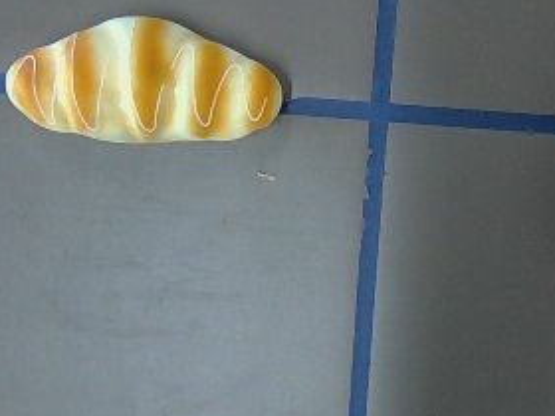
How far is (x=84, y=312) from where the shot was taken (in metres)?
0.471

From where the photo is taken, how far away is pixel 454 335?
44.8cm

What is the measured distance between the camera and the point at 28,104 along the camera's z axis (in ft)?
1.436

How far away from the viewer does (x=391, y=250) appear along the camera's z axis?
448 mm

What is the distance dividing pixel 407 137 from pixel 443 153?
1.9 centimetres

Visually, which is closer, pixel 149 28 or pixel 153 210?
pixel 149 28

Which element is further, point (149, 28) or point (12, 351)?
point (12, 351)

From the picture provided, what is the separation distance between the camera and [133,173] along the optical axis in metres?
0.461

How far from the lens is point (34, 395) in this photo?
0.479 m

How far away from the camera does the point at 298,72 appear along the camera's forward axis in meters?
0.446

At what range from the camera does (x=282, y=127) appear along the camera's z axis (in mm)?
449

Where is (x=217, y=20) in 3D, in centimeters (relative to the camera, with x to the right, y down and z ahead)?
(-2.7, -8.7, 44.9)

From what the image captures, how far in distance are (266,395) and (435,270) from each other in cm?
10.5

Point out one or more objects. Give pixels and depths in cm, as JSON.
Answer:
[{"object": "toy bread roll", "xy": [145, 86], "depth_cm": 42.2}]

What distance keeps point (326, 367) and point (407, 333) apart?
1.72 inches

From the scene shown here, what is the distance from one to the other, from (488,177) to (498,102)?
3.6 centimetres

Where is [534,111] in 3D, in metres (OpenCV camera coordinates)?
(0.122, -0.046, 0.433)
